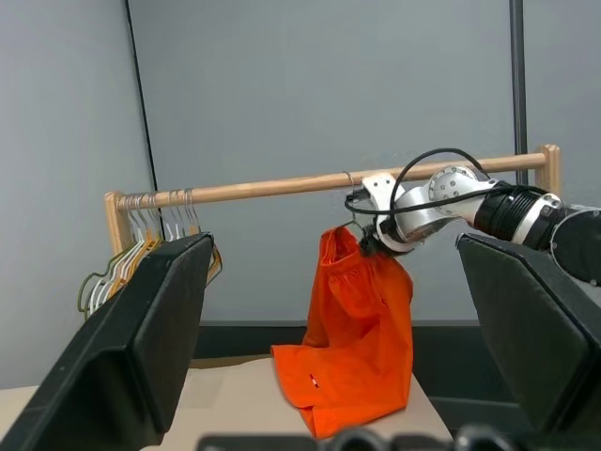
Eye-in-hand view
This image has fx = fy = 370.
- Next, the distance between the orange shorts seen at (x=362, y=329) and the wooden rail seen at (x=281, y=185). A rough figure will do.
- 280 mm
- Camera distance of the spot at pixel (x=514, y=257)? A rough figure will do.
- 80 mm
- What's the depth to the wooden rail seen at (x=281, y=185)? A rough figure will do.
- 651 mm
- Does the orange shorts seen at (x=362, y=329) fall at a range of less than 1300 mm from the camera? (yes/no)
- yes
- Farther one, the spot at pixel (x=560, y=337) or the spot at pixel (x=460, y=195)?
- the spot at pixel (x=460, y=195)
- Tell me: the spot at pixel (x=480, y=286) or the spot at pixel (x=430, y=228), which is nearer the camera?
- the spot at pixel (x=480, y=286)
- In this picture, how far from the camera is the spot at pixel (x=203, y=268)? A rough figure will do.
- 96 mm
